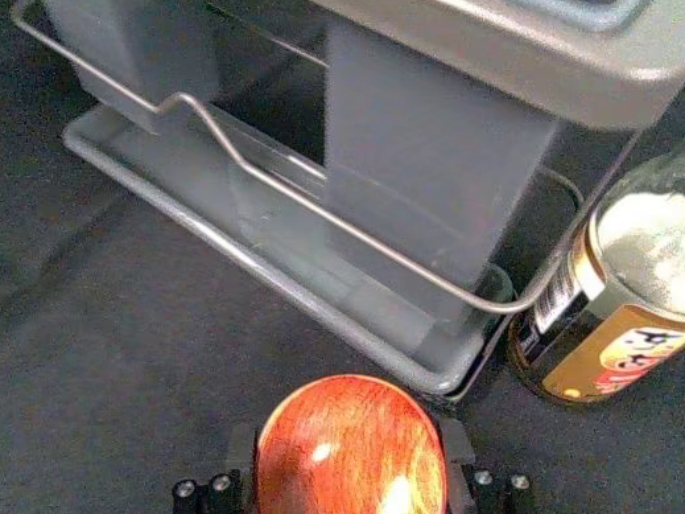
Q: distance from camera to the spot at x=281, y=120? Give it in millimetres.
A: 296 mm from the camera.
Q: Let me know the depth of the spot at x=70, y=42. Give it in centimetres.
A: Maybe 21.3 cm.
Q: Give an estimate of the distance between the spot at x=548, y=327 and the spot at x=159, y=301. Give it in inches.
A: Roughly 6.4 in in a straight line.
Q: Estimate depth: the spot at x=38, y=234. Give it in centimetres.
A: Approximately 24.7 cm.
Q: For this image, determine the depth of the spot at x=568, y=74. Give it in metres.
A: Estimated at 0.086 m.
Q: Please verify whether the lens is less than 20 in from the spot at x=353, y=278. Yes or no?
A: yes
